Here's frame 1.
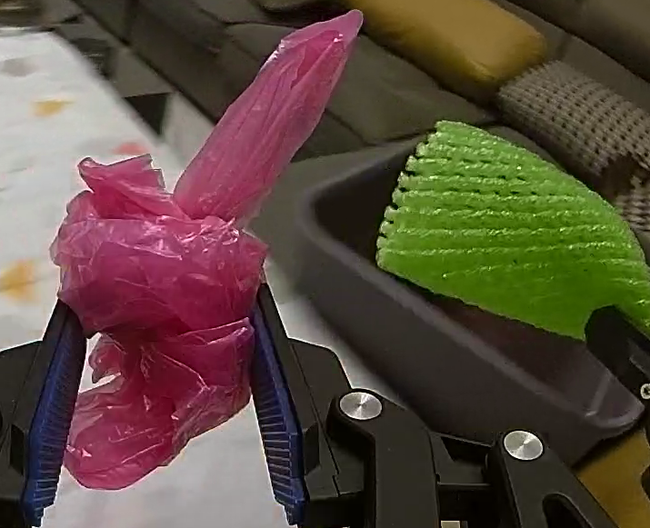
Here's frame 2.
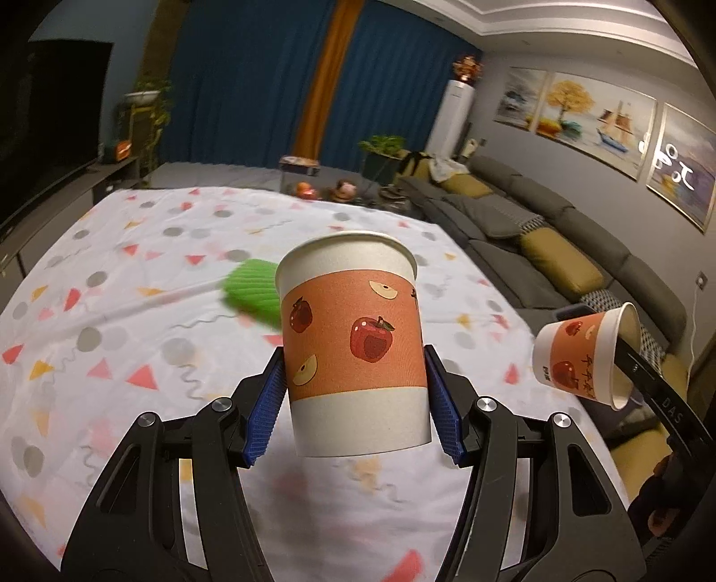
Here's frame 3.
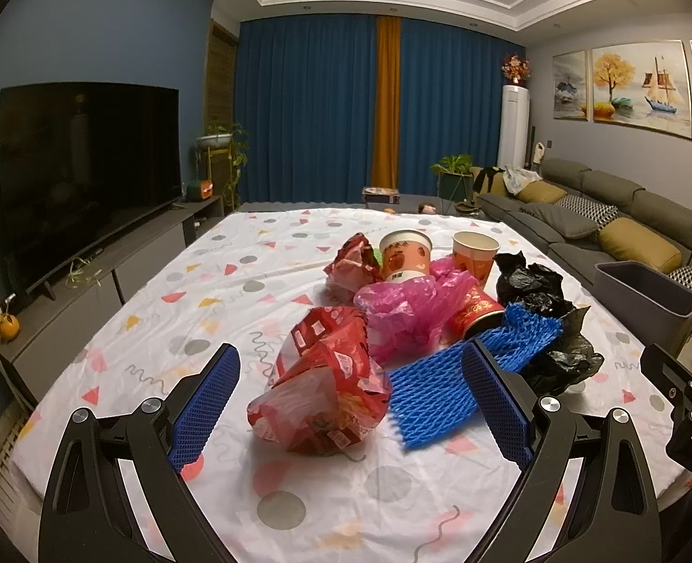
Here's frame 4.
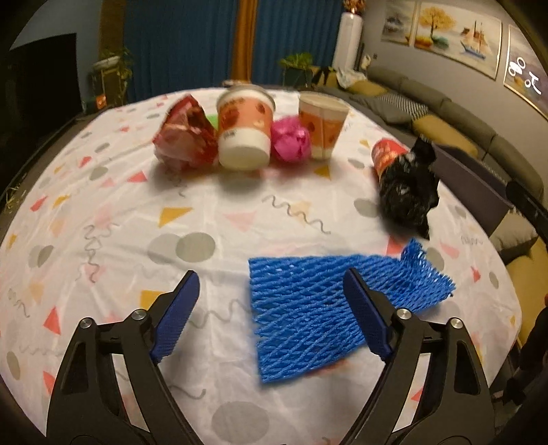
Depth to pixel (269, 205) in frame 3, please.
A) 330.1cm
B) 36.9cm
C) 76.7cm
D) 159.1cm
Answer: A
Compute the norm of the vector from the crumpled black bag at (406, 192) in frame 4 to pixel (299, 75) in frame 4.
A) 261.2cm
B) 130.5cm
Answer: B
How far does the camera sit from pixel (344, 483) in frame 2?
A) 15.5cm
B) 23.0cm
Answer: A
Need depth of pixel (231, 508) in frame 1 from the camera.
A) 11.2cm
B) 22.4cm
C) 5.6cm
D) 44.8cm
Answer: B
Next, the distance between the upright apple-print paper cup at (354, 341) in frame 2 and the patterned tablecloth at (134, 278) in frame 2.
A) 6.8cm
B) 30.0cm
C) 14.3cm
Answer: B
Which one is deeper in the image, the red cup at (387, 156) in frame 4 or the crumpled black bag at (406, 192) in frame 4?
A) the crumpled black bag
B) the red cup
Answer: B
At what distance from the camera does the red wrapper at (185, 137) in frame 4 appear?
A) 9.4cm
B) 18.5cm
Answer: B
